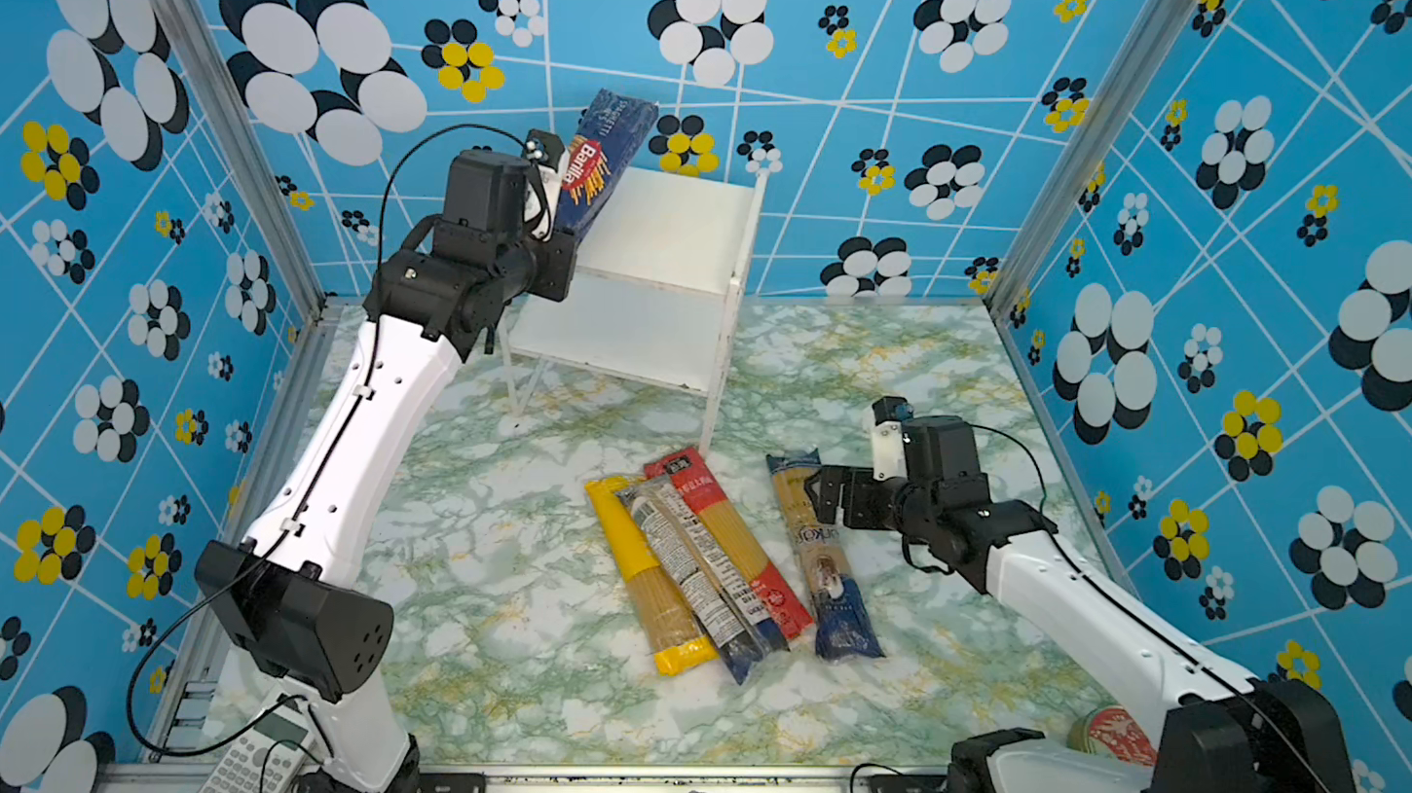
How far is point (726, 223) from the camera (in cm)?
85.1
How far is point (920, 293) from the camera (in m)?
1.256
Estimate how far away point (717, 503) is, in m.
0.955
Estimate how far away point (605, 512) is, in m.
0.952
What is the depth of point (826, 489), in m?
0.793
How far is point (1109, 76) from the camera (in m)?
0.942
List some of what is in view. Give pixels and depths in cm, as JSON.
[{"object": "red spaghetti bag", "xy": [683, 470], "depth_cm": 98.4}]
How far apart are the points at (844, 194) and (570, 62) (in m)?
0.465
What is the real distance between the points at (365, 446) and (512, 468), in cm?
56.2
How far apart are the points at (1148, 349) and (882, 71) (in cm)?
50.2
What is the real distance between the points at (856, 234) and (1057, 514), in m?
0.503
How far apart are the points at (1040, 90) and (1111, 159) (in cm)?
14.1
